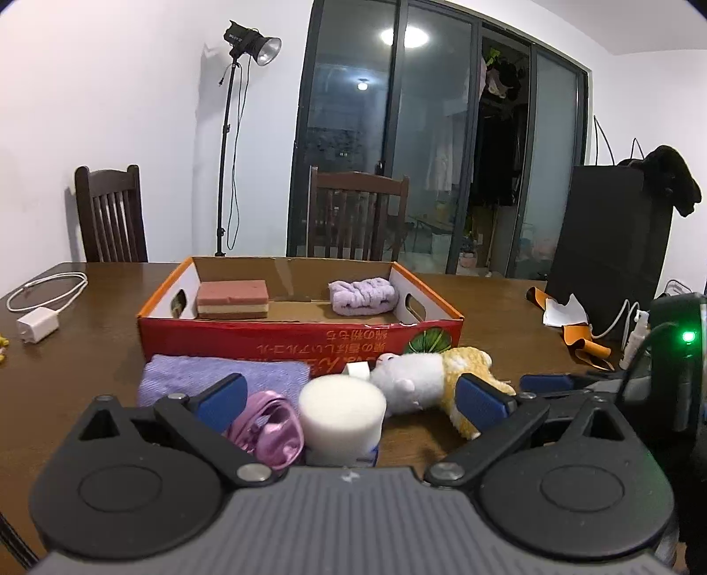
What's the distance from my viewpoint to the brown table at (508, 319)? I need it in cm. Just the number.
53.6
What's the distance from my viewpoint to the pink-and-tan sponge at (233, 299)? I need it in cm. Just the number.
42.3
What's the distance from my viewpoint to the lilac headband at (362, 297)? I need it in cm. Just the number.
47.4
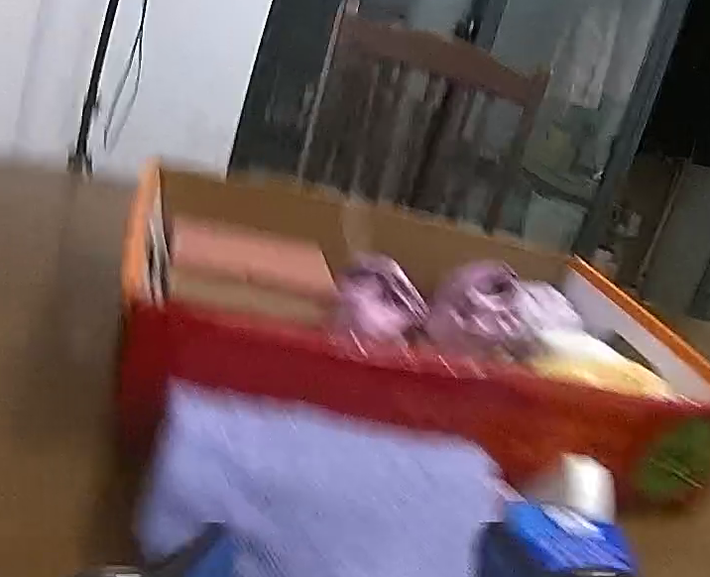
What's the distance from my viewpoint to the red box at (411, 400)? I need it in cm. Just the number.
30.7
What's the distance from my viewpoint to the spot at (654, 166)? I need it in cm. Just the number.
262.8
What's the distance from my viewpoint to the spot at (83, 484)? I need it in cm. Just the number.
26.6
